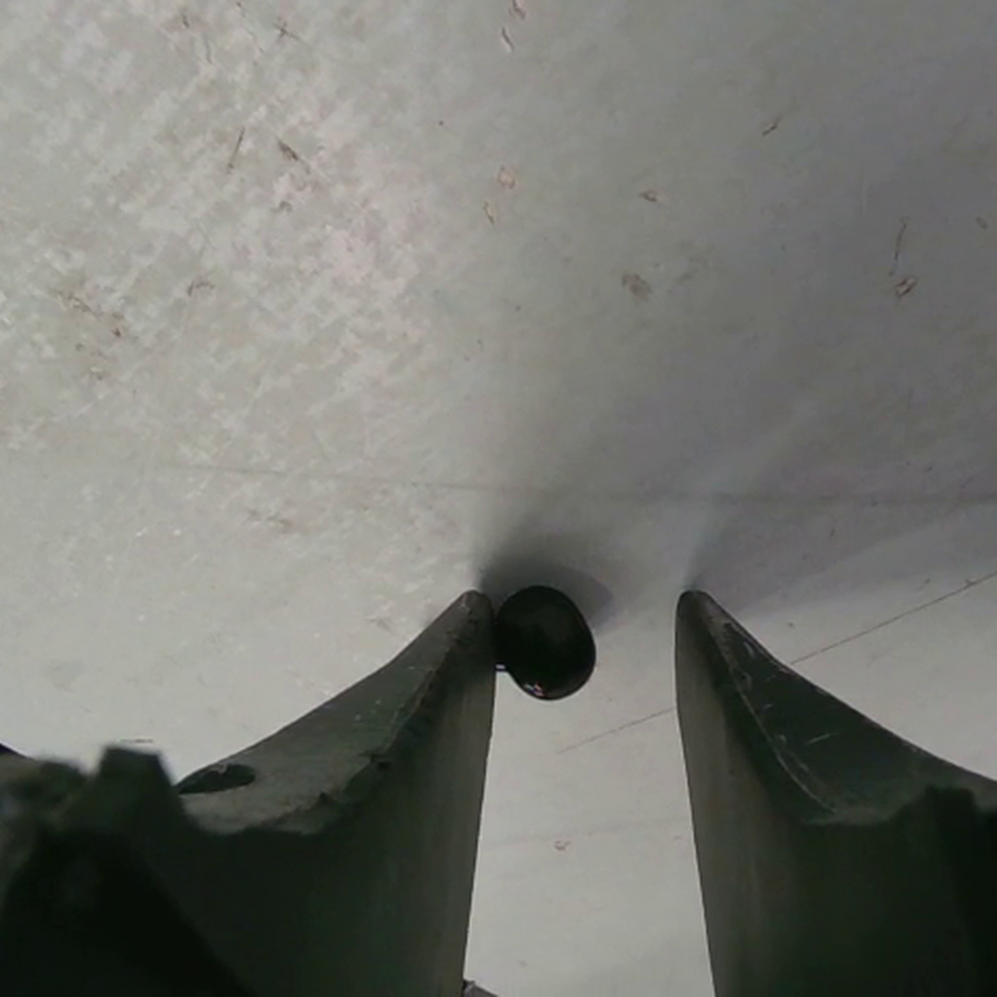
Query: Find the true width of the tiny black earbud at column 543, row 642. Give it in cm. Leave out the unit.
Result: 1.9
